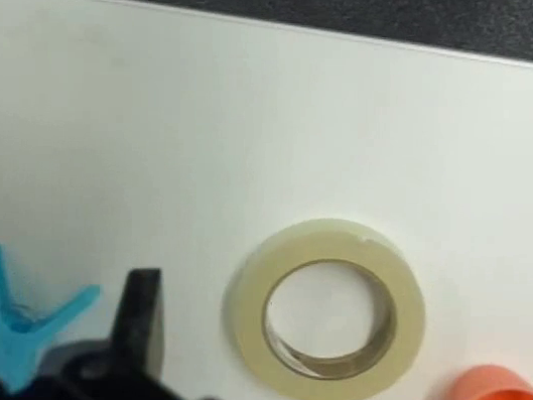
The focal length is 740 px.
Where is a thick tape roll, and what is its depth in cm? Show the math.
Pixel: (330, 380)
Edges: (242, 355), (411, 271)
Apparent span = sqrt((411 - 242)^2 + (355 - 271)^2) = 189 px
Real span: about 11.6 cm
Distance from the camera = focal length * real span / apparent span = 740 * 11.6 / 189 = 45.4 cm
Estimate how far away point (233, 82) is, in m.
0.448
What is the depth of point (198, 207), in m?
0.470
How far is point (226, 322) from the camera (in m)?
0.488
